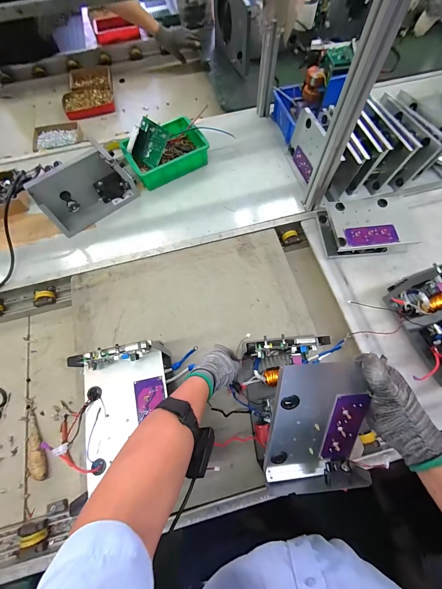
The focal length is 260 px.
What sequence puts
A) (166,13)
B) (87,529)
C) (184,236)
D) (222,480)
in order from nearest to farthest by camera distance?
(87,529), (222,480), (184,236), (166,13)

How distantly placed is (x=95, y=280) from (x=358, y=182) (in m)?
0.802

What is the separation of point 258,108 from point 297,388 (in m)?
0.972

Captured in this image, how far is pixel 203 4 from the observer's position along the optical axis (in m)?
1.123

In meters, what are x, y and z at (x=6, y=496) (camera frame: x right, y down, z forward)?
(-0.494, 0.466, 0.609)

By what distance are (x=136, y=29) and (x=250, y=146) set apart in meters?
0.891

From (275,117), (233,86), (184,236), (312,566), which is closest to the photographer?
(312,566)

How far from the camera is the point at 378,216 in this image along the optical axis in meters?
0.708

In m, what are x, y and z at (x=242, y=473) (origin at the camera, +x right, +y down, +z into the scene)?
(0.045, 0.371, 0.546)

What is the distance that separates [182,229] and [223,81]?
2.408 feet

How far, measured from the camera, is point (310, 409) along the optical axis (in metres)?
0.385

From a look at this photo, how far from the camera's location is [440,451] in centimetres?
31.3

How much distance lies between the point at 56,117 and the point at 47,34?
0.310 metres

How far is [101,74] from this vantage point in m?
1.171

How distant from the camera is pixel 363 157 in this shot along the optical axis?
68.6cm

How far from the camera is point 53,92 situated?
3.918 feet

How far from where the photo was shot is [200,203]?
2.702 feet

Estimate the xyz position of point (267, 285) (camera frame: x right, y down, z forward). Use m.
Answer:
(0.125, -0.024, 0.714)

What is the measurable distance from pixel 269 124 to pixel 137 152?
18.59 inches

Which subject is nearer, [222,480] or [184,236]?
[222,480]

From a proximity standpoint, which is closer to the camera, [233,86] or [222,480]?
[222,480]

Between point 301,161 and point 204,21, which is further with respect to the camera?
point 204,21

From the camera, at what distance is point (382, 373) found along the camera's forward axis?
0.343 meters
